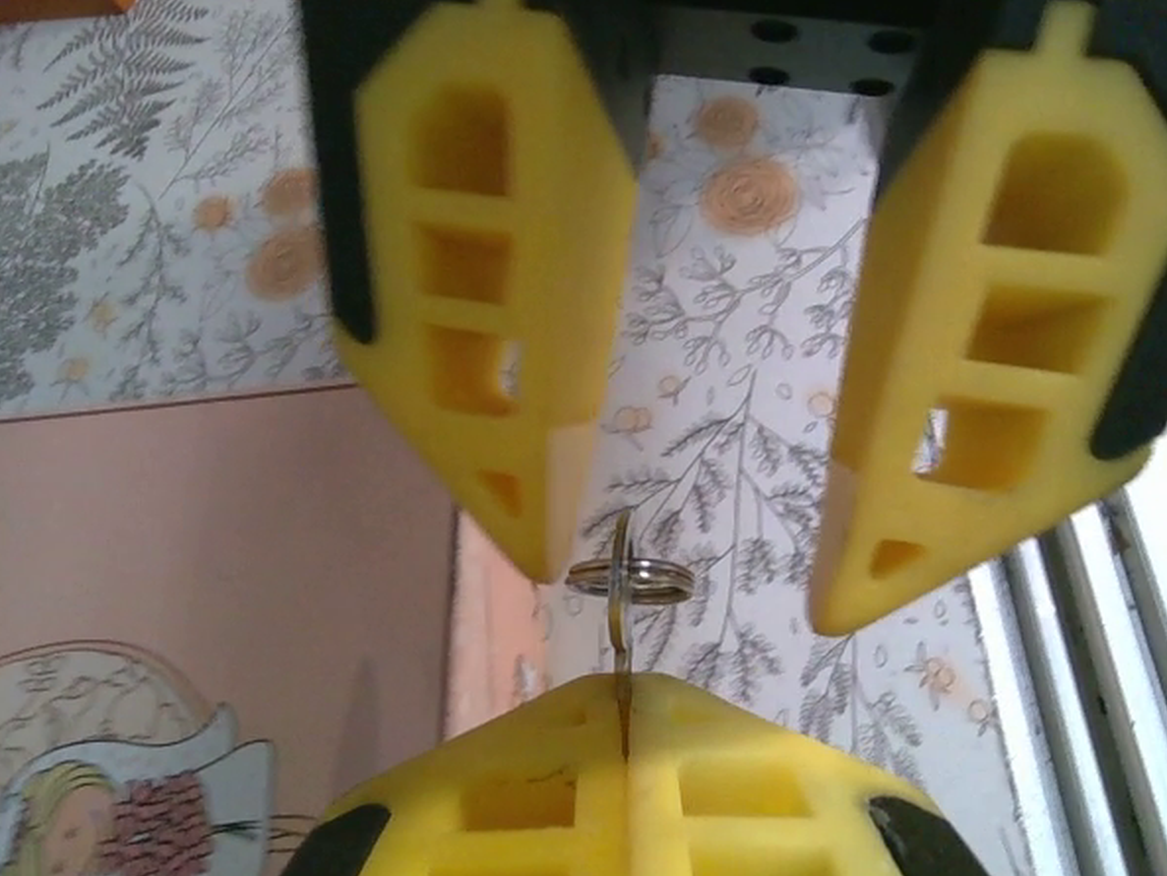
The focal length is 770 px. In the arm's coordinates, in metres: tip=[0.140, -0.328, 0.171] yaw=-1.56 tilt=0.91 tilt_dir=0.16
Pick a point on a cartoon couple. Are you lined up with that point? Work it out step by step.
Cartoon couple: pixel (117, 823)
Where the gripper would land if lowered straight down: (725, 765)
Offset right in the picture ≈ -0.130 m
Offset up in the picture ≈ -0.014 m
Picture right, in the arm's axes = (cos(yaw), sin(yaw)) = (cos(-1.56), sin(-1.56)) = (0.011, -1.000)
Picture up, in the arm's axes = (-sin(yaw), cos(yaw)) = (1.000, 0.011)
Move = offset right * picture right + offset up * picture up = -0.130 * (0.011, -1.000) + (-0.014) * (1.000, 0.011) = (-0.015, 0.130) m
New position = tip + move = (0.140, -0.328) + (-0.015, 0.130) = (0.125, -0.198) m
Length of the move = sqrt((-0.015)^2 + 0.130^2) = 0.131 m
Lined up (within 0.02 m)? 0.131 >= 0.02, so no
